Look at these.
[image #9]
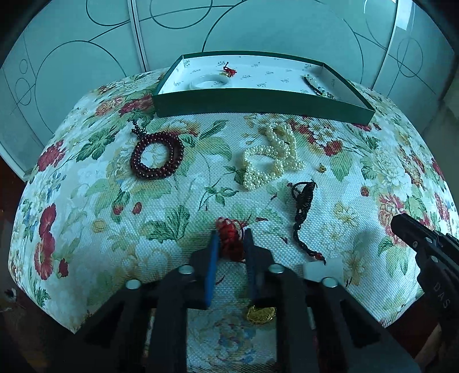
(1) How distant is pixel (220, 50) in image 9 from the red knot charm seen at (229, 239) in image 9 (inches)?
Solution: 17.8
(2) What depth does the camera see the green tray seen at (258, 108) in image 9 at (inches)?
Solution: 8.2
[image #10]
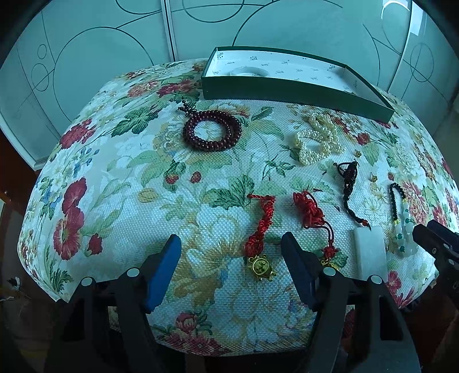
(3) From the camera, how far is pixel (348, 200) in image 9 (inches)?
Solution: 5.9
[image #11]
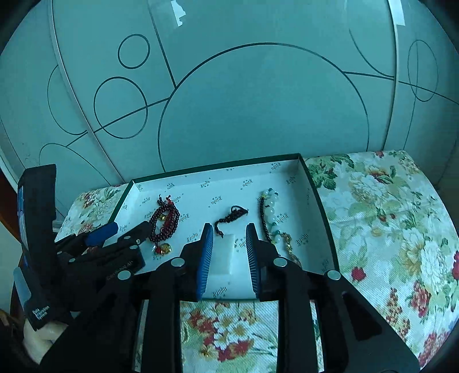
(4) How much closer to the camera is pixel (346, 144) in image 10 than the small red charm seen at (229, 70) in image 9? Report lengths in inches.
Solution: 4.3
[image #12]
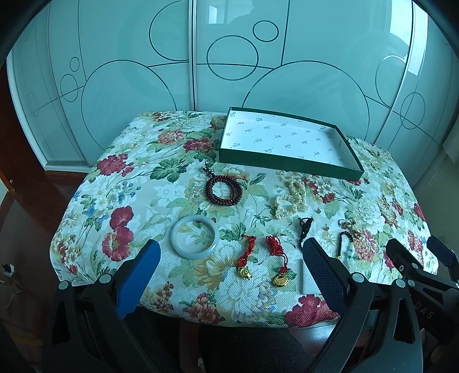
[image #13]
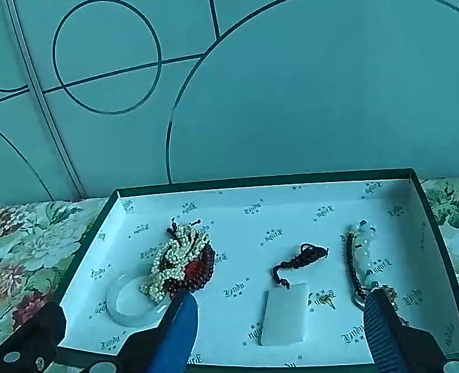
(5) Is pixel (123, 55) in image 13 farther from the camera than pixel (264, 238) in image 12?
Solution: yes
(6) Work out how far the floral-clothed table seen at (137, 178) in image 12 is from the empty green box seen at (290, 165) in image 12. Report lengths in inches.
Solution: 12.1
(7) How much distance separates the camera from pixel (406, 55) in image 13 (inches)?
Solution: 14.0
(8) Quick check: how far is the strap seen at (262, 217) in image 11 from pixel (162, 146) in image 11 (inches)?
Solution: 10.6
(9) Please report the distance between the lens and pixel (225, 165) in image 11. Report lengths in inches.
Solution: 11.9
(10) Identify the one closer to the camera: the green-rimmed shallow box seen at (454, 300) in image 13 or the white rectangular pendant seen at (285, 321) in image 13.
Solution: green-rimmed shallow box
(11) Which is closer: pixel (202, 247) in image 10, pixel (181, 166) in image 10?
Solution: pixel (202, 247) in image 10
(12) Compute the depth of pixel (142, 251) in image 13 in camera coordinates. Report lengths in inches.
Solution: 15.1
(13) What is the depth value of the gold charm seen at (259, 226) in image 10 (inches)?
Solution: 4.8
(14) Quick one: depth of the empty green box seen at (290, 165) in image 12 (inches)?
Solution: 13.3
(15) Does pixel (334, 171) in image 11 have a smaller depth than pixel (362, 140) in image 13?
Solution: yes
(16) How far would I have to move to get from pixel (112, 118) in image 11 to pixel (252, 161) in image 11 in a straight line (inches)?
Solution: 12.8
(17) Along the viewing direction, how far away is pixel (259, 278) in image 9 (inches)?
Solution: 2.9
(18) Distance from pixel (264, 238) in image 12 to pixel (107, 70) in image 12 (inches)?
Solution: 29.1
